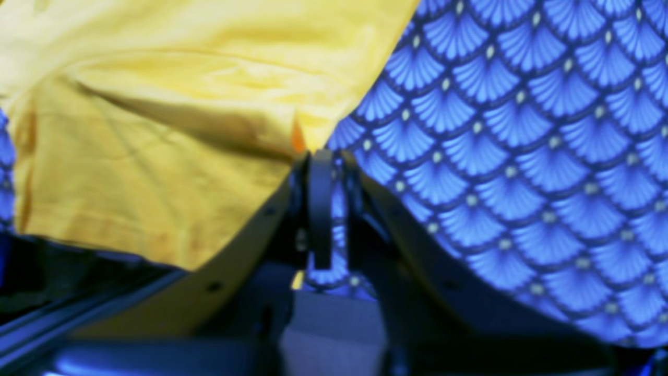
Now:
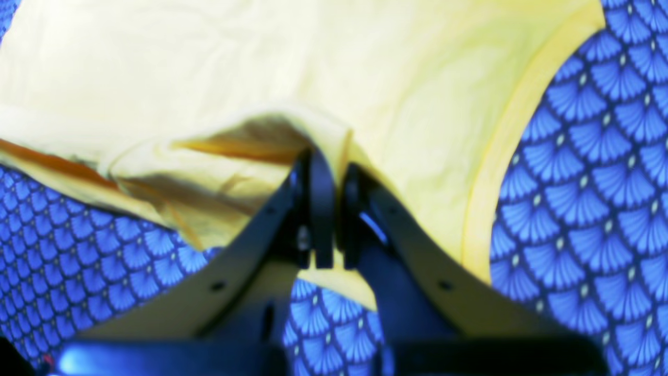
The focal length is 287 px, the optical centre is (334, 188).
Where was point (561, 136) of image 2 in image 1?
out of view
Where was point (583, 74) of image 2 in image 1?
out of view
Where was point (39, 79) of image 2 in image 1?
out of view
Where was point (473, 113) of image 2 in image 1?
out of view
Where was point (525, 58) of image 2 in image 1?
out of view
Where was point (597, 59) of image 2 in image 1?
out of view
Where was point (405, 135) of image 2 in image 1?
out of view
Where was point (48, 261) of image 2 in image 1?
out of view
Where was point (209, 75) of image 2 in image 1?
out of view
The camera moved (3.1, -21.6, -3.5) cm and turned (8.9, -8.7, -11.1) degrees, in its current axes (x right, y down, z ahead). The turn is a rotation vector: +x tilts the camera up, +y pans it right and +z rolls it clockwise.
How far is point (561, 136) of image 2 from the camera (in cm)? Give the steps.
In image 1: out of view, so can't triangulate
Depth by eye ≈ 17.8 cm
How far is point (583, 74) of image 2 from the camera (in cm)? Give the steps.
In image 1: out of view, so can't triangulate
Depth by eye ≈ 17.7 cm
